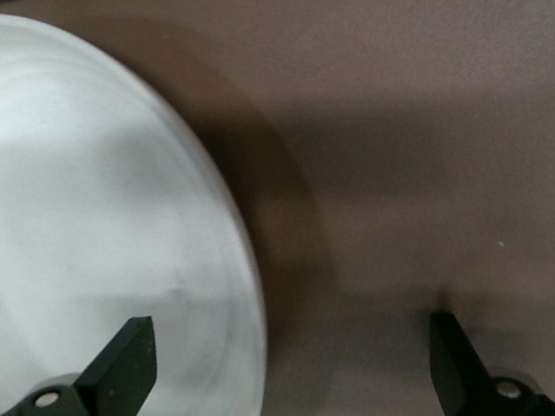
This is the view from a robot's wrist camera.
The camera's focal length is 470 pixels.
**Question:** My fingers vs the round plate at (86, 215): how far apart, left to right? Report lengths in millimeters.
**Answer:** 80 millimeters left

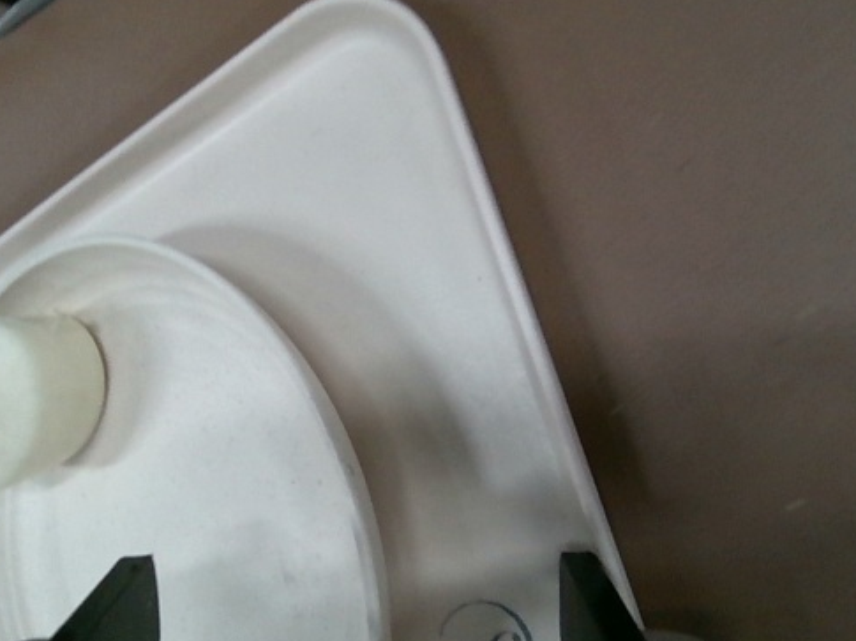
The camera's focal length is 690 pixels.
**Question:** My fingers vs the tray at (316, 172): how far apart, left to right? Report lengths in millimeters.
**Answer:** 15 millimeters left

